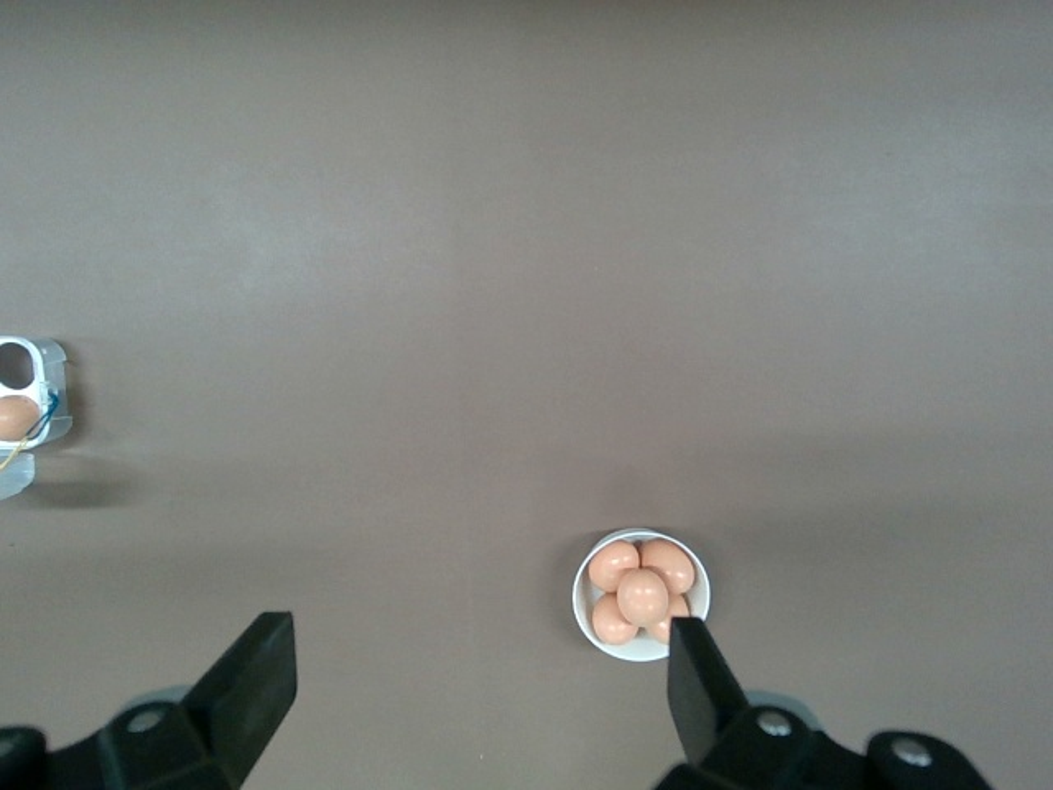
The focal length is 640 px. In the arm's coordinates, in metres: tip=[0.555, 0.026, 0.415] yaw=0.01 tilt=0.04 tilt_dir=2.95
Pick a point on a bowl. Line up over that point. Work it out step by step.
Bowl: at (579, 601)
Going straight down, the gripper lands at: (533, 414)
Error right in the picture ≈ 0.040 m
Error up in the picture ≈ -0.161 m
Picture right, in the arm's axes = (cos(yaw), sin(yaw)) = (cos(0.01), sin(0.01)) = (1.000, 0.010)
Picture up, in the arm's axes = (-sin(yaw), cos(yaw)) = (-0.010, 1.000)
Move = error right × picture right + error up × picture up = 0.040 × (1.000, 0.010) + (-0.161) × (-0.010, 1.000) = (0.042, -0.161) m
New position = tip + move = (0.555, 0.026) + (0.042, -0.161) = (0.597, -0.135) m
Length of the move = √(0.042² + (-0.161)²) = 0.166 m
Already lined up (within 0.02 m)? 0.166 ≥ 0.02, so no
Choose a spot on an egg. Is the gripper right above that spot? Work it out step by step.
Egg: at (642, 594)
Going straight down, the gripper lands at: (533, 414)
Error right in the picture ≈ 0.090 m
Error up in the picture ≈ -0.138 m
Picture right, in the arm's axes = (cos(yaw), sin(yaw)) = (cos(0.01), sin(0.01)) = (1.000, 0.010)
Picture up, in the arm's axes = (-sin(yaw), cos(yaw)) = (-0.010, 1.000)
Move = error right × picture right + error up × picture up = 0.090 × (1.000, 0.010) + (-0.138) × (-0.010, 1.000) = (0.091, -0.137) m
New position = tip + move = (0.555, 0.026) + (0.091, -0.137) = (0.646, -0.111) m
Length of the move = √(0.091² + (-0.137)²) = 0.164 m
Lined up (within 0.02 m)? 0.164 ≥ 0.02, so no
